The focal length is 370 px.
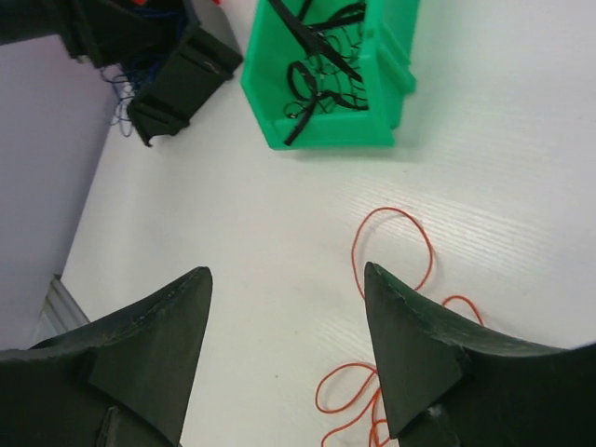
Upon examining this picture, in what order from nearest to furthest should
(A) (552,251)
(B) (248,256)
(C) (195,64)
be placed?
(A) (552,251) → (B) (248,256) → (C) (195,64)

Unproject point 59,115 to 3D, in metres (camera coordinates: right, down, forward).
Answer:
(-0.386, -0.178, 0.583)

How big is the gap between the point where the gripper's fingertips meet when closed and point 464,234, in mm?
155

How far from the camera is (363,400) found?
0.892 feet

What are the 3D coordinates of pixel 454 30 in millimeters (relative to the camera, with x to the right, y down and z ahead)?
(119, -150, 279)

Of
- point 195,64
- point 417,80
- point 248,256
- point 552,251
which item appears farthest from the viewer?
point 195,64

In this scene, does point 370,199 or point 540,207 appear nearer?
point 540,207

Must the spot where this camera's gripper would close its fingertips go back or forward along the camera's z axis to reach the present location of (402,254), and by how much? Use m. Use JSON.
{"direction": "forward", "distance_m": 0.125}

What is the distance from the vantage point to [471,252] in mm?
245

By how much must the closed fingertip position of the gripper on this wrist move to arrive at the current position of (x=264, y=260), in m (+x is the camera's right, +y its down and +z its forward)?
(-0.029, 0.014, 0.210)

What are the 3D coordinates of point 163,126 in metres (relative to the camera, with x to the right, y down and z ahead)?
(-0.173, -0.127, 0.464)

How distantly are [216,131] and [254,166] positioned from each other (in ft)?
0.296

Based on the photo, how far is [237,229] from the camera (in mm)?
390

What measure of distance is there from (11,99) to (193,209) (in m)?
0.350

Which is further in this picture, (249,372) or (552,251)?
(249,372)

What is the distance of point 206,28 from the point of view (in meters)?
0.375

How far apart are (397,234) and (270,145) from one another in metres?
0.135

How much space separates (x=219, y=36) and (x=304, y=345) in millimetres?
329

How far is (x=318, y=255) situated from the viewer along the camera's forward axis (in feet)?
1.052

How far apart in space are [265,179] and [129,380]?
12.23 inches

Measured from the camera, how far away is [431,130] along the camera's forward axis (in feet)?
0.907

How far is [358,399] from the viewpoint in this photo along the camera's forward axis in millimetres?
275

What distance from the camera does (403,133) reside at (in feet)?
0.952

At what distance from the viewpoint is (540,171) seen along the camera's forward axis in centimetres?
22.8

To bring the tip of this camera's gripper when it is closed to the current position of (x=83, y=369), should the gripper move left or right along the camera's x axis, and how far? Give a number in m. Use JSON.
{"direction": "left", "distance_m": 0.031}

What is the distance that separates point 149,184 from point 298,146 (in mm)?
293

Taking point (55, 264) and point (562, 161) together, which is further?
point (55, 264)
